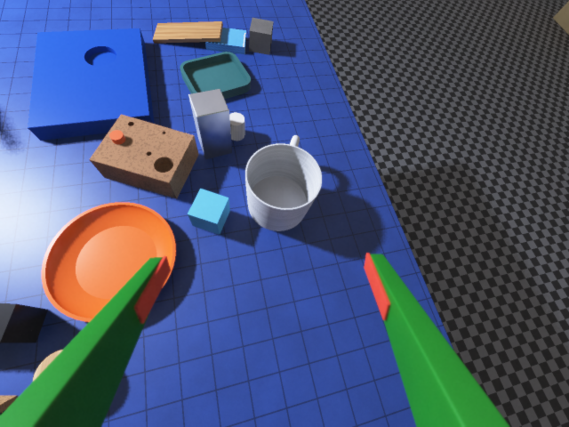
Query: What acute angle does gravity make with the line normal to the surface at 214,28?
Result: ~9 degrees.
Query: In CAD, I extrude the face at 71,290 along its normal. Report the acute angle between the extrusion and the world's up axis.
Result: ~27 degrees.
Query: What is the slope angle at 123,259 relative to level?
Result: ~0 degrees.
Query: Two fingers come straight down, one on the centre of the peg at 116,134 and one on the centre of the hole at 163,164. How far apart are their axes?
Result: ~6.5 cm.
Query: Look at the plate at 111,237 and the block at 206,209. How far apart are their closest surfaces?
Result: ~2.3 cm.
